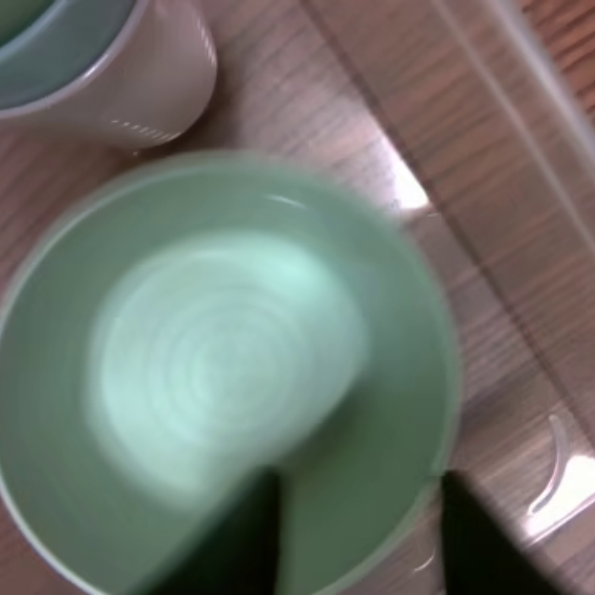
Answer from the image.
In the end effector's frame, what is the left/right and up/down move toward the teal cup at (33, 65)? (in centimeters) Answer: Left: 5.8 cm and up: 6.8 cm.
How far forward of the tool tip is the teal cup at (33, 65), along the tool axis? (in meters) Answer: About 0.033 m.
